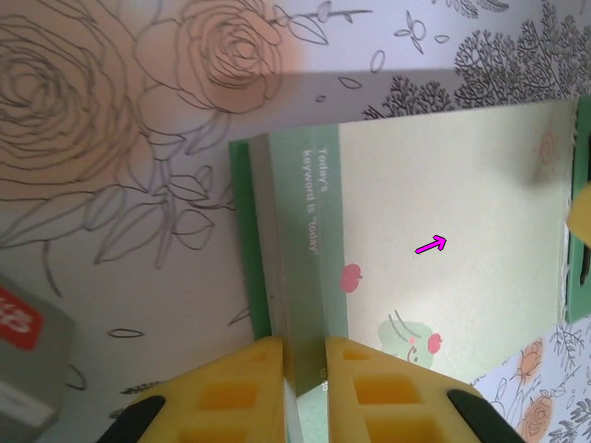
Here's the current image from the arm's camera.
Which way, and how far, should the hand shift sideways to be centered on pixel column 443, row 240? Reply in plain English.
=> The sideways correction needed to align the end effector with pixel column 443, row 240 is 42 mm right.
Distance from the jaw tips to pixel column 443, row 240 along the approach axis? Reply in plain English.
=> The fingertips would come level with pixel column 443, row 240 after a forward move of 26 mm.
